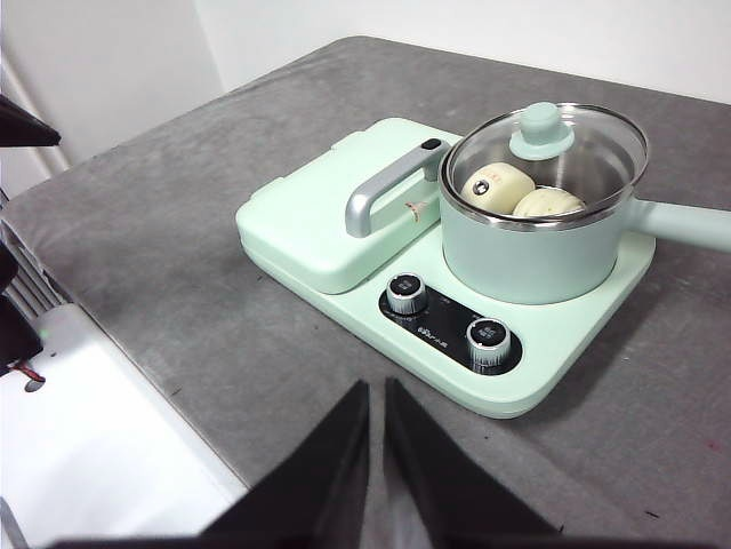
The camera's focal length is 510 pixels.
From where this photo was taken, how far away is point x=142, y=207?

29 in

Need depth of point x=123, y=479 from the camera.

17 in

What's the depth of point x=455, y=311 in this frame?

17 in

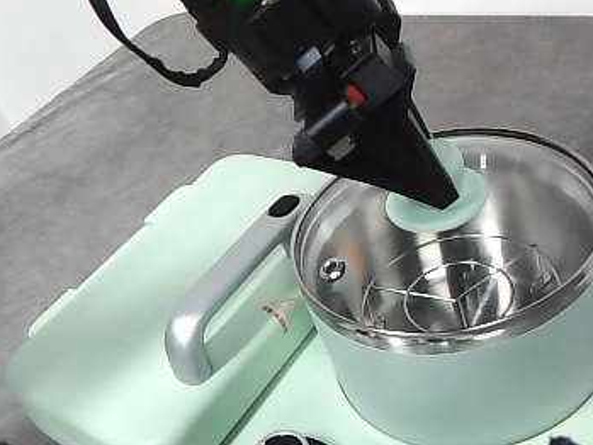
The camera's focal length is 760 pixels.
From where this photo was taken, how far away is point x=403, y=427?

15 in

Need depth of point x=252, y=318 from the camera.

18 in

What's the depth of point x=267, y=123 in this frame?

32 in

